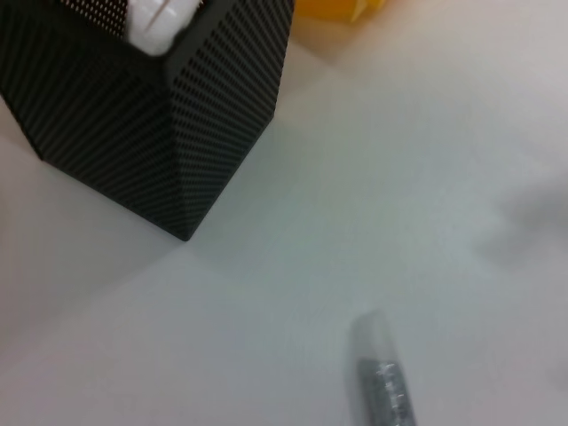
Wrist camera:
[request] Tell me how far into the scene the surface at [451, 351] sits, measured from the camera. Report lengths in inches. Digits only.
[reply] 8.2
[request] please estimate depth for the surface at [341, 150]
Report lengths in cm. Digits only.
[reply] 23.8
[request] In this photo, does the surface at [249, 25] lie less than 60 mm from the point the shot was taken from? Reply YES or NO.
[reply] NO
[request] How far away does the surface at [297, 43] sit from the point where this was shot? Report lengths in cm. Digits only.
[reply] 25.9
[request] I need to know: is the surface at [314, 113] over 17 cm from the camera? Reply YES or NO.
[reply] YES
